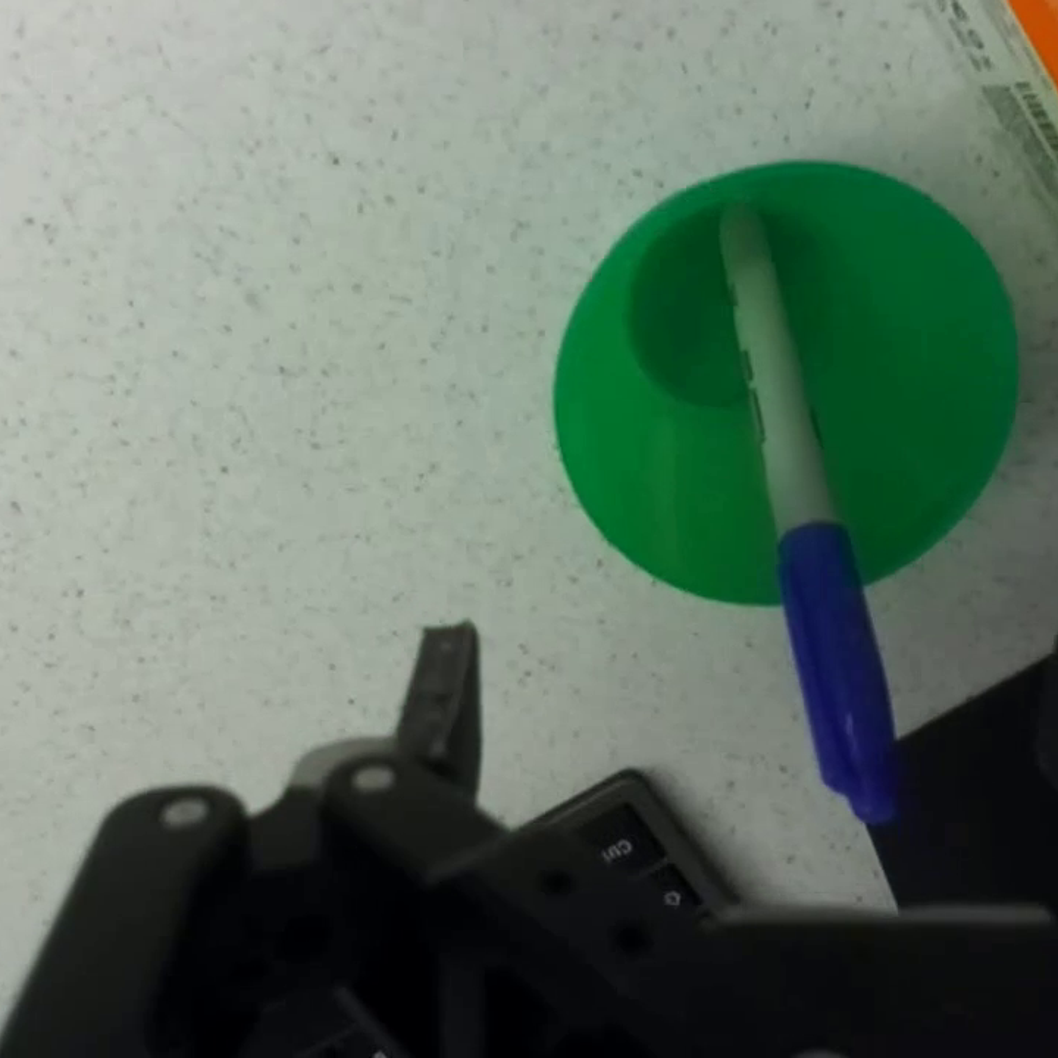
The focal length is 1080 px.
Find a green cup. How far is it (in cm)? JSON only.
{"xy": [894, 296], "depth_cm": 19.6}
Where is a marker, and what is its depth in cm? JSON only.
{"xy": [797, 497], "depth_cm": 18.6}
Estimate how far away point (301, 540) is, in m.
0.28
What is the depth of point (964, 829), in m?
0.26
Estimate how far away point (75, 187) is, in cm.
24.5
